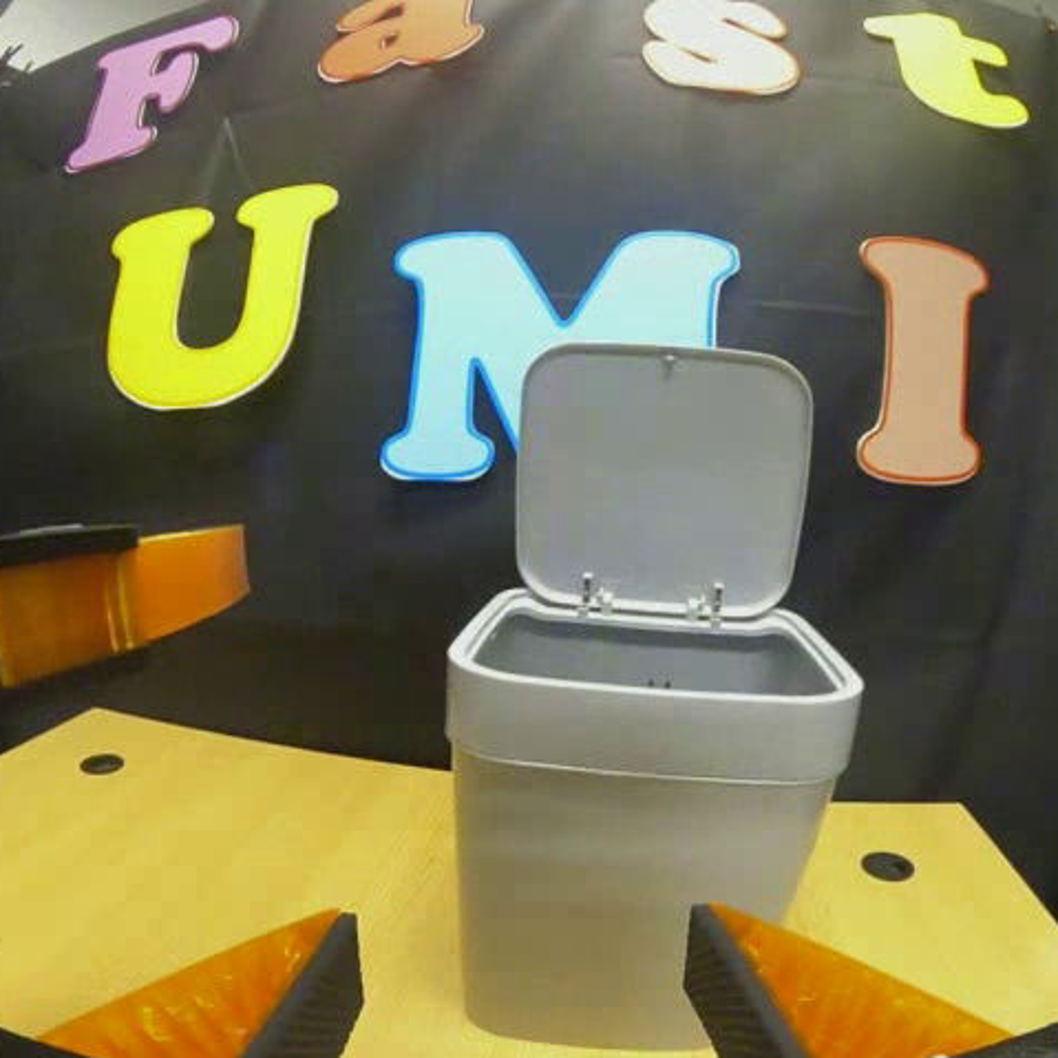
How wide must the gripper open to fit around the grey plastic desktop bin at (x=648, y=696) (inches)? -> 7 inches.
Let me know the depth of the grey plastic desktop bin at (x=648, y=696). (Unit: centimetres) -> 27 centimetres.
